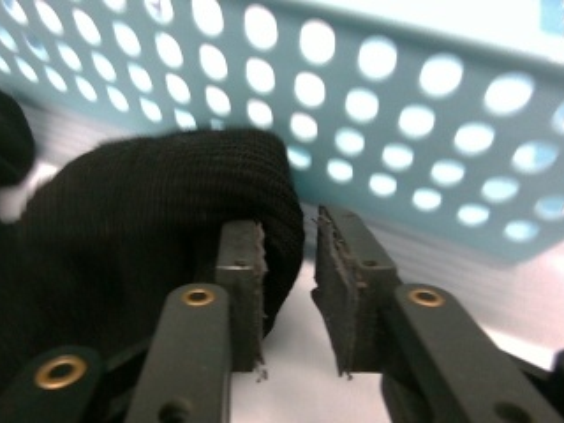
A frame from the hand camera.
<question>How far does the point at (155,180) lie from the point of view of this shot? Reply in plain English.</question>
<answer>I'd estimate 10.3 cm.</answer>
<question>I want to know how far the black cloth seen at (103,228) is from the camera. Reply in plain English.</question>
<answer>I'd estimate 10.5 cm.</answer>
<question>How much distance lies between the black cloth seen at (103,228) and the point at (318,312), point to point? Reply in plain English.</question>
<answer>About 7.5 cm, straight-line.</answer>
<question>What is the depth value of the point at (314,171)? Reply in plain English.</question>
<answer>13.8 cm, roughly.</answer>
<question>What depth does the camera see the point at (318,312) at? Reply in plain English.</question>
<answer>Depth: 13.2 cm.</answer>
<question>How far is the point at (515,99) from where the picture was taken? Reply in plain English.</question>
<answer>Its depth is about 9.0 cm.</answer>
